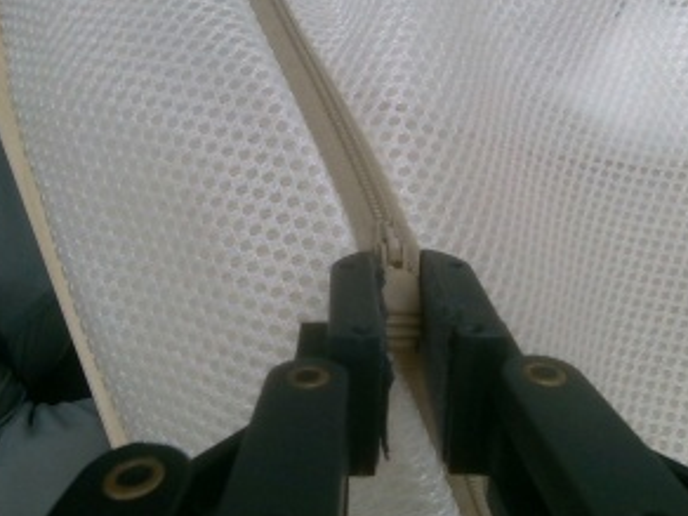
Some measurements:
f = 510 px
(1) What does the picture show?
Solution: A dark gripper has its two fingers around the pull of a beige zipper on white mesh fabric.
(2) what depth is pixel (246, 265) at
Solution: It's about 0.104 metres away.
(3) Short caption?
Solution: Gripper closing on a zipper pull
(4) Less than 0.054 metres from the camera: is that where pixel (142, 104) is?
Solution: no
(5) Which is the more distant of pixel (427, 408) and pixel (453, 116)?
Solution: I think pixel (453, 116).
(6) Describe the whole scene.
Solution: White mesh fabric with beige edging fills most of the view, and a beige zipper runs down through it. Two dark gripper fingers with brass-coloured fittings reach in from the bottom and close around the zipper pull. Dark and grey-blue material is visible beyond the fabric at the left.
(7) the depth at the zipper at (316, 83)?
Solution: Looks like 0.124 metres.
